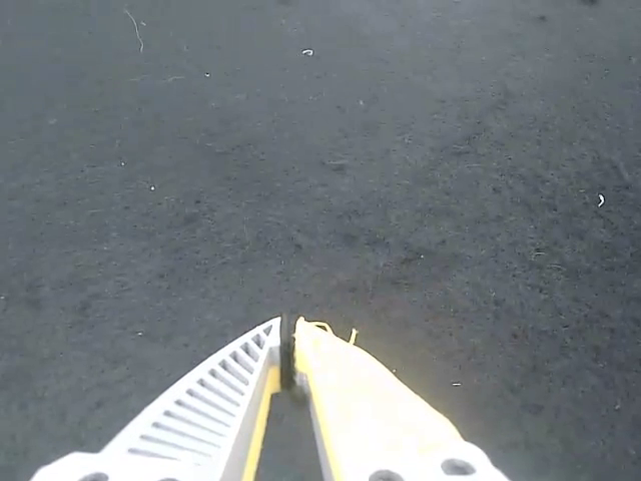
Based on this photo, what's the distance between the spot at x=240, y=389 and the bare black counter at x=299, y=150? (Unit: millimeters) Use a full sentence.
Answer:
In the real scene, the spot at x=240, y=389 and the bare black counter at x=299, y=150 are separated by 153 mm, point to point.
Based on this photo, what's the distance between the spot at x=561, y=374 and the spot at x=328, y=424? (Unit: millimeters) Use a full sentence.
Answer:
In the real scene, the spot at x=561, y=374 and the spot at x=328, y=424 are separated by 139 mm, point to point.
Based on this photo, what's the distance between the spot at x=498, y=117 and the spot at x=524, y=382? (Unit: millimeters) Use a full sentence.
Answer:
In the real scene, the spot at x=498, y=117 and the spot at x=524, y=382 are separated by 144 mm, point to point.
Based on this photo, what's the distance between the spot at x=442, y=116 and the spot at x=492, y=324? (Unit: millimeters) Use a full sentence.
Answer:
In the real scene, the spot at x=442, y=116 and the spot at x=492, y=324 are separated by 118 mm, point to point.
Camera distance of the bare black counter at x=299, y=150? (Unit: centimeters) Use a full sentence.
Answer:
Along the camera's viewing axis, the bare black counter at x=299, y=150 is 23.1 cm out.
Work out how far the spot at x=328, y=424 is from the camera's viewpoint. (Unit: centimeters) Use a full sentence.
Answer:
The spot at x=328, y=424 lies at roughly 8.9 cm from the camera.
